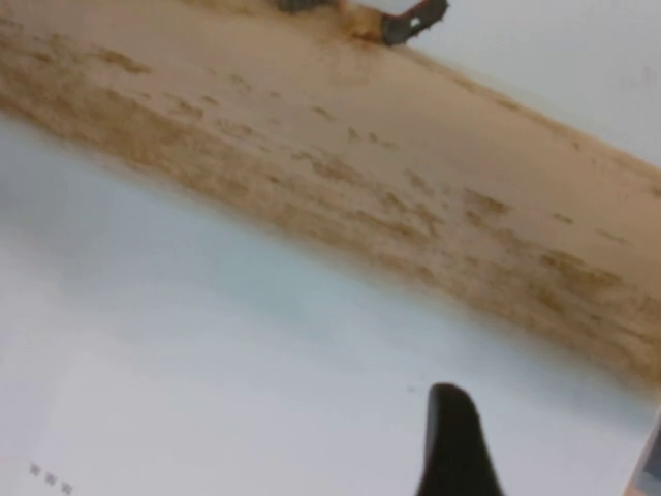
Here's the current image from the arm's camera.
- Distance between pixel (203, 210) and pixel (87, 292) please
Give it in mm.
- approximately 42 millimetres
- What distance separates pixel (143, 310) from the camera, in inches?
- approximately 6.7 inches
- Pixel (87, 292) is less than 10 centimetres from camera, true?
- no
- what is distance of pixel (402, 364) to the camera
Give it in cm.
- approximately 15.2 centimetres
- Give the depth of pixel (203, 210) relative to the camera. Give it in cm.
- approximately 16.7 centimetres
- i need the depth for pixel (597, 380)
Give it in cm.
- approximately 14.0 centimetres
